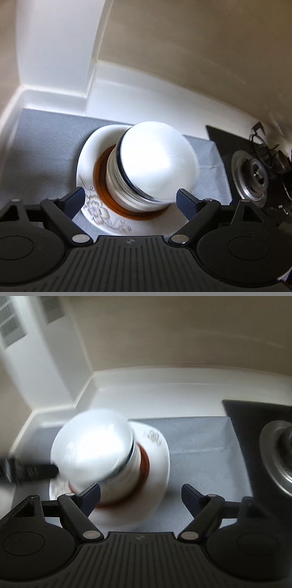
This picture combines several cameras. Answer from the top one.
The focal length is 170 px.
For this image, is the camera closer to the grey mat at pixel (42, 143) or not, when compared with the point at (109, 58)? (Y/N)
Y.
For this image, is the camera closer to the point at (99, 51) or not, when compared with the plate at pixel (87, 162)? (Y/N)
N.
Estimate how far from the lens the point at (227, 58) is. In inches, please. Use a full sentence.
From the lens, the point at (227, 58) is about 15.9 in away.
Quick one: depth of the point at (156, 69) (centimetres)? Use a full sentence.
From the viewpoint of this photo, the point at (156, 69) is 43.9 cm away.
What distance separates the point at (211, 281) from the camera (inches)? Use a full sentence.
The point at (211, 281) has a depth from the camera of 1.5 in.
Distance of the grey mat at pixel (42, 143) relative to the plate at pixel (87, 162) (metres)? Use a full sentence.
The distance separating the plate at pixel (87, 162) and the grey mat at pixel (42, 143) is roughly 0.096 m.
